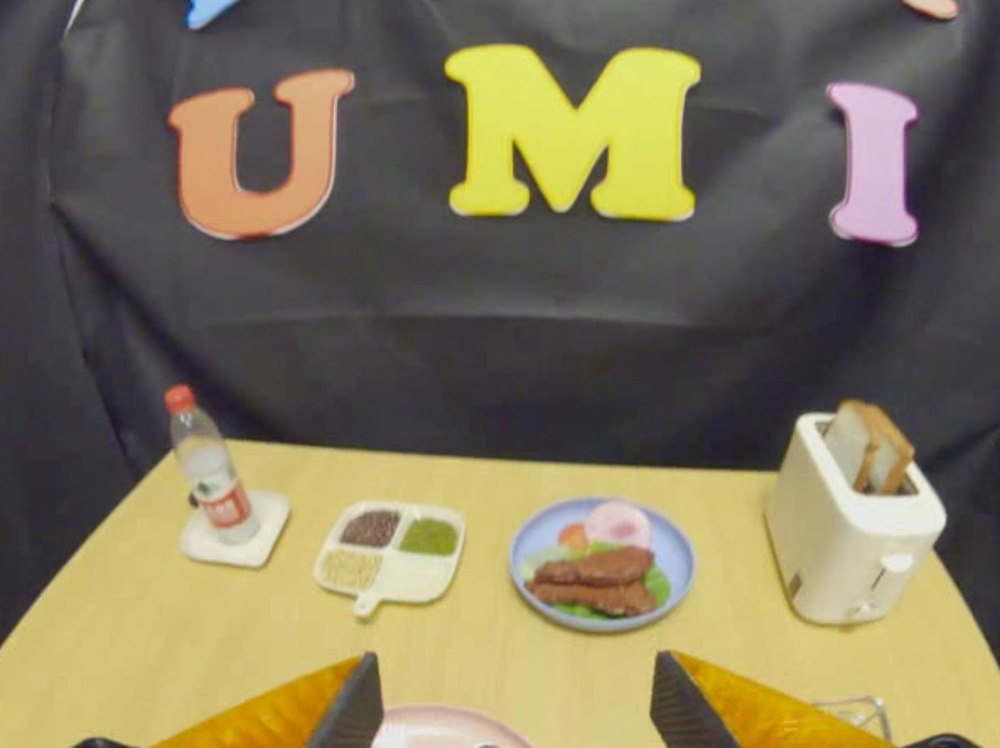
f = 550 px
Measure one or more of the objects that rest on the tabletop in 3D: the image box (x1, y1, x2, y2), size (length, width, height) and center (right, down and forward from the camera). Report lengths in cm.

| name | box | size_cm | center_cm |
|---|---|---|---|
| white divided sauce dish | [314, 500, 465, 618] | [15.6, 11.7, 1.5] | [-12.4, 23.2, 53.4] |

